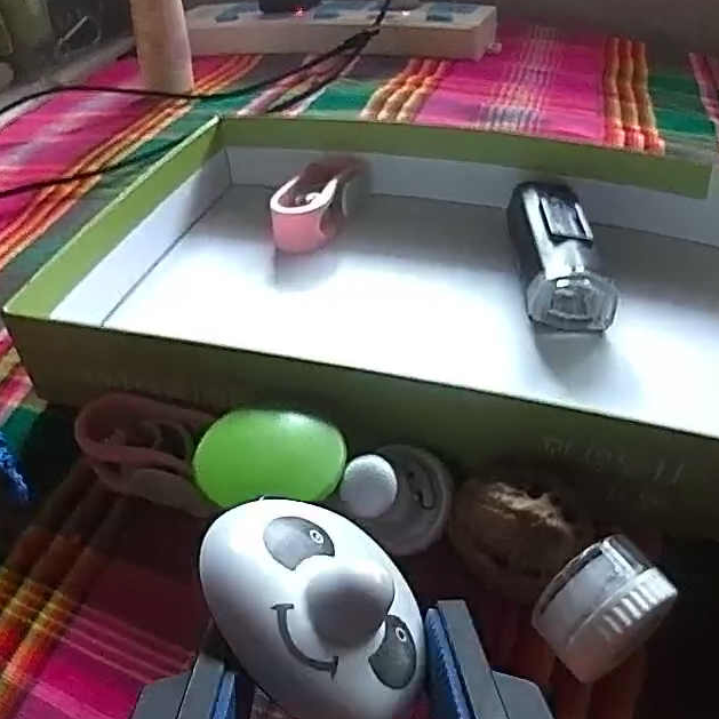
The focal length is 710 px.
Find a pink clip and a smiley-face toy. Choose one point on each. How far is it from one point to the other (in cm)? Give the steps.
Pink clip: pixel (309, 206), depth: about 24.3 cm
Smiley-face toy: pixel (309, 604), depth: about 10.2 cm
Difference in the image plane: about 10.9 cm
Depth difference = 24.3 - 10.2 = 14.1 cm
Total distance = sqrt(difference in the image plane^2 + depth difference^2) = sqrt(10.9^2 + 14.1^2) = 17.8 cm
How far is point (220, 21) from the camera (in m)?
0.459
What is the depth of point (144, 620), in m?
0.159
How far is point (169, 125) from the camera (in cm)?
36.7
